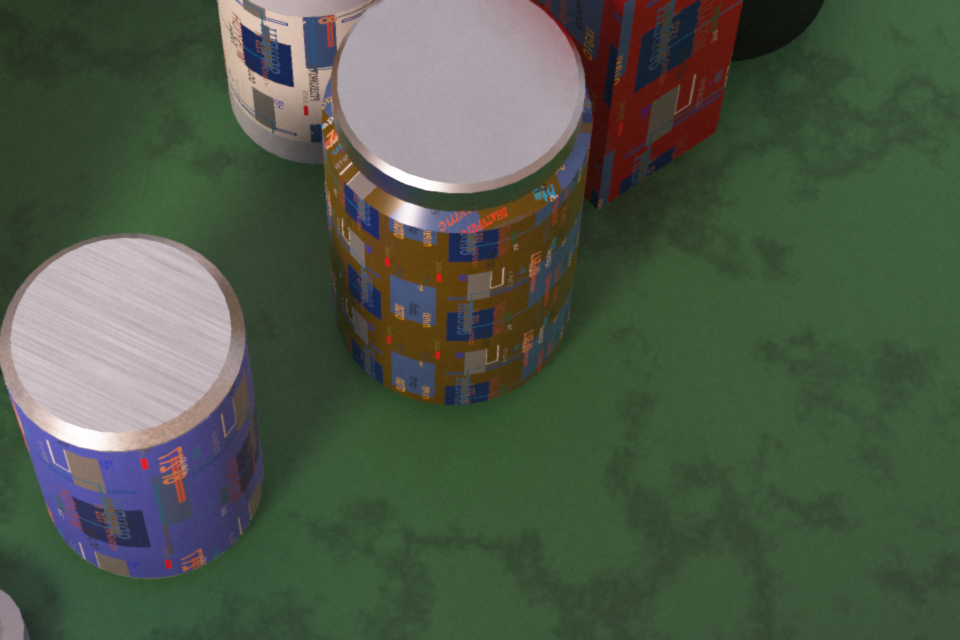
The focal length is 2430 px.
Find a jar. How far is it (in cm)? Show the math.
Position in the image: (454, 193)
Endpoints: (326, 202), (582, 202)
Size in pixels = 582 - 326 = 256 px
Physical size: about 8.1 cm
Depth = focal length * physical size / size in pixels = 2430 * 8.1 / 256 = 76.9 cm
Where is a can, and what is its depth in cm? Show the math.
Position in the image: (136, 403)
Endpoints: (26, 443), (250, 368)
Size in pixels = sqrt((250 - 26)^2 + (443 - 368)^2) = 236 px
Physical size: about 7.2 cm
Depth = focal length * physical size / size in pixels = 2430 * 7.2 / 236 = 74.1 cm
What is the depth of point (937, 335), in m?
0.862
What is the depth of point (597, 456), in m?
0.837
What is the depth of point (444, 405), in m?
0.845
